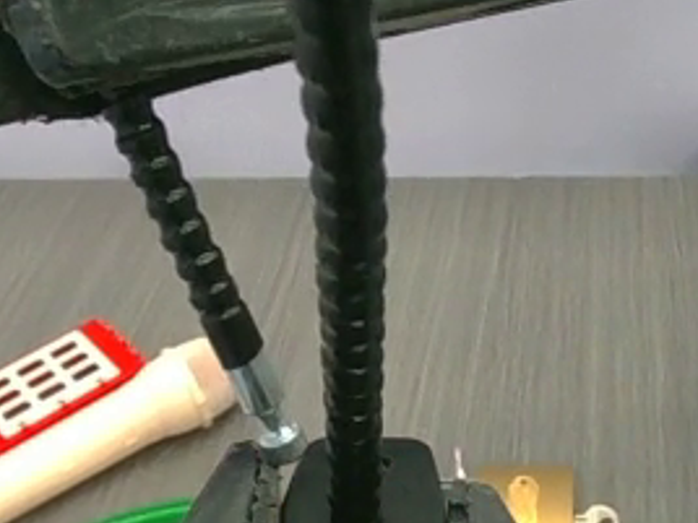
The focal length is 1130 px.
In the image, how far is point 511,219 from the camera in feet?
2.54

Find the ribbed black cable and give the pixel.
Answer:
[334,128]

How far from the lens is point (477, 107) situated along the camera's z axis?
0.85 meters

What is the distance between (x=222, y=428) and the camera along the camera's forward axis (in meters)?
0.65

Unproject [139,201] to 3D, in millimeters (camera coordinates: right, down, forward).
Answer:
(-155, -43, 858)

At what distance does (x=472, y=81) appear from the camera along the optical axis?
0.84 m

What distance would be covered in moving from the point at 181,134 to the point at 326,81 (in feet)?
2.77

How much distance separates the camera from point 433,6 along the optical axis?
0.14 metres

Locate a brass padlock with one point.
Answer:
(527, 511)

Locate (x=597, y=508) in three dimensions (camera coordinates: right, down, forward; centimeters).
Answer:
(12.5, 12.3, 54.7)

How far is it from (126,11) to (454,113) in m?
0.76

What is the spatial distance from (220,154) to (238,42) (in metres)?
0.80

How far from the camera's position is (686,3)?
2.551 ft

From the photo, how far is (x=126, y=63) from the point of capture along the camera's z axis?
0.345 feet

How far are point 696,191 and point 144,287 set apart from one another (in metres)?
0.38

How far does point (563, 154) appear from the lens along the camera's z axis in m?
0.86

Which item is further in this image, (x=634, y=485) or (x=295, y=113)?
(x=295, y=113)
